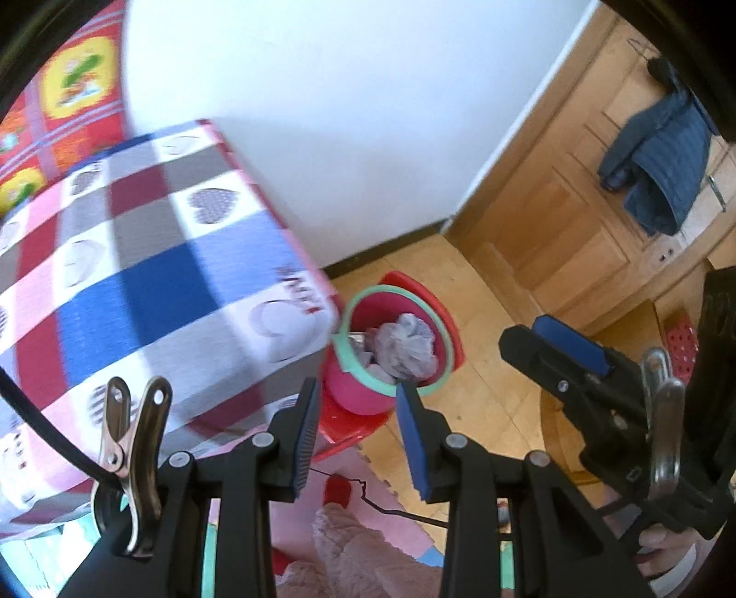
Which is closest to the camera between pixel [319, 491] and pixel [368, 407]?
pixel [368, 407]
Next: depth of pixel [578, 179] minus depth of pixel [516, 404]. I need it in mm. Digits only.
-344
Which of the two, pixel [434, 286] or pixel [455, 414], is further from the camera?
pixel [434, 286]
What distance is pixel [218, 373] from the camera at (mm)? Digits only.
170
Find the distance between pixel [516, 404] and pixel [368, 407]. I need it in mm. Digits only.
955
